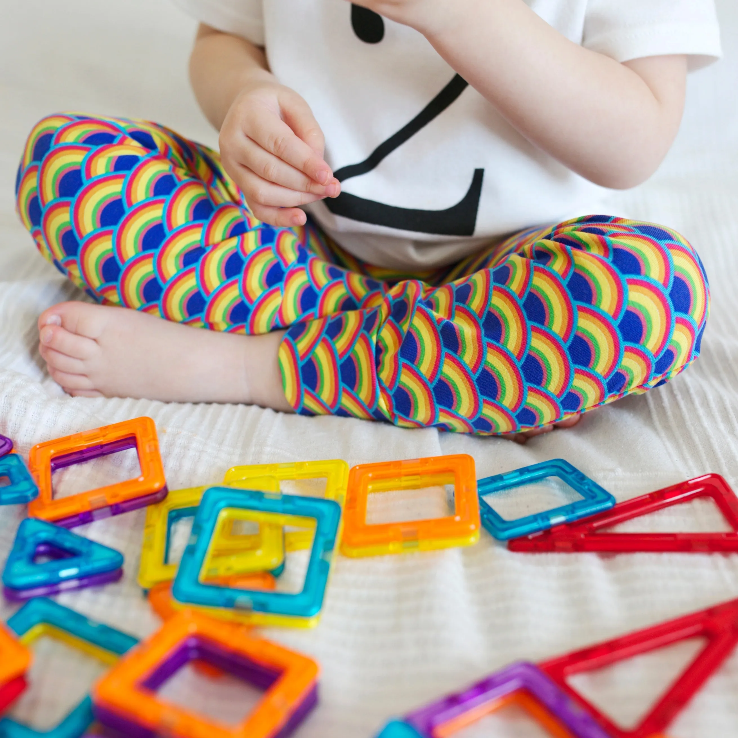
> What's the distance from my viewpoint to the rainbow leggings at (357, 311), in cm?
62.3
